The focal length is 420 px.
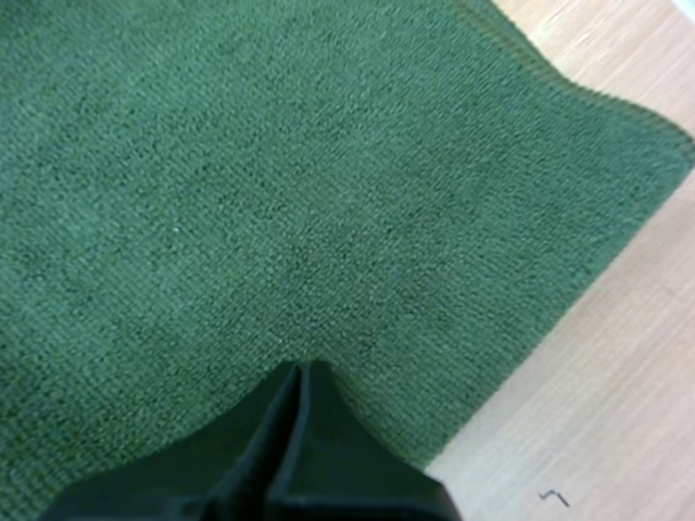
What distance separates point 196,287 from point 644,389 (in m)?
0.138

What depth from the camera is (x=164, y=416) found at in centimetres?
11.0

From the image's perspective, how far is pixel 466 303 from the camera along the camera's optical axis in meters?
0.119

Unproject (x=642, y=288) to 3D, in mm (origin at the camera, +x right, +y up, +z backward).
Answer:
(92, -8, -132)

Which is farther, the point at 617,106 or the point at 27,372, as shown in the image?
the point at 617,106

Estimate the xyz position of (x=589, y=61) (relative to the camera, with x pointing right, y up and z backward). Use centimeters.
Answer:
(7.9, 6.8, -14.0)

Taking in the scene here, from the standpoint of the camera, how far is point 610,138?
12.8cm

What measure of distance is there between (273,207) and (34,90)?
78mm

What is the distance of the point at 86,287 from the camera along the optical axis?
0.377ft

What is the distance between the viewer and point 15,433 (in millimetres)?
106

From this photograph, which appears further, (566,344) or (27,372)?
(566,344)

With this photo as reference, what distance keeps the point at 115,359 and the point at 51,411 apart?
0.78 inches

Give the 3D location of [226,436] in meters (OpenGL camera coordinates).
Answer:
(-0.021, -0.029, -0.069)

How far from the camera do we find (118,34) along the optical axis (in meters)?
0.126

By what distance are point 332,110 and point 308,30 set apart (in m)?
0.027

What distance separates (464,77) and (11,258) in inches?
5.57

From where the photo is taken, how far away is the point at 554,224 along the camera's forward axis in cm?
12.4

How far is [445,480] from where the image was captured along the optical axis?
4.83 inches

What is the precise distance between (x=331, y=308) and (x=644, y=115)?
0.114 metres

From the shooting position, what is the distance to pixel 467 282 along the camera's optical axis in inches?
4.75
